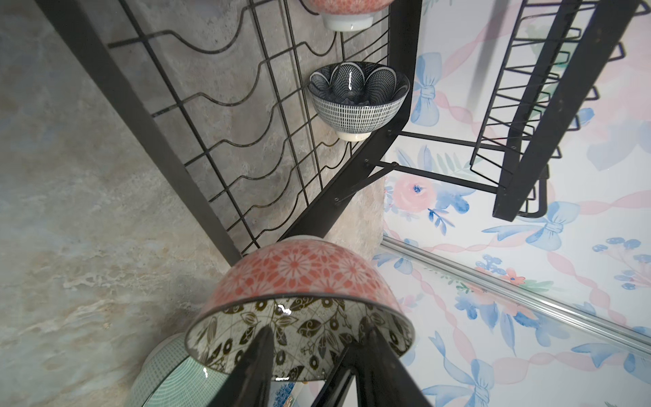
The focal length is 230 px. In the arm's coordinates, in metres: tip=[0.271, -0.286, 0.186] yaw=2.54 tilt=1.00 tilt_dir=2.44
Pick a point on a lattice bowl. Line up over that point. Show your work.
Lattice bowl: at (358, 92)
Going straight down, the gripper lands at: (134, 210)
Offset right in the picture ~ 0.249 m
Offset up in the picture ~ 0.057 m
Picture right, in the arm's axes = (cos(yaw), sin(yaw)) = (cos(2.54), sin(2.54)) = (-0.824, 0.566)
Picture up, in the arm's axes = (-sin(yaw), cos(yaw)) = (-0.566, -0.824)
Move = offset right * picture right + offset up * picture up = 0.249 * (-0.824, 0.566) + 0.057 * (-0.566, -0.824) = (-0.237, 0.094) m
Goal = tip + move = (0.271, -0.286) + (-0.237, 0.094) = (0.034, -0.192) m
Length of the move = sqrt((-0.237)**2 + 0.094**2) = 0.255 m
Lined up before moving (within 0.02 m)? 0.255 >= 0.02, so no
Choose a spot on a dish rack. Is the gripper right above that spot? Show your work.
Dish rack: at (530, 144)
Going straight down, the gripper lands at: (134, 210)
Offset right in the picture ~ 0.203 m
Offset up in the picture ~ 0.034 m
Picture right, in the arm's axes = (cos(yaw), sin(yaw)) = (cos(2.54), sin(2.54)) = (-0.824, 0.566)
Picture up, in the arm's axes = (-sin(yaw), cos(yaw)) = (-0.566, -0.824)
Move = offset right * picture right + offset up * picture up = 0.203 * (-0.824, 0.566) + 0.034 * (-0.566, -0.824) = (-0.187, 0.087) m
Goal = tip + move = (0.271, -0.286) + (-0.187, 0.087) = (0.084, -0.199) m
Length of the move = sqrt((-0.187)**2 + 0.087**2) = 0.206 m
Lined up (within 0.02 m)? 0.206 >= 0.02, so no
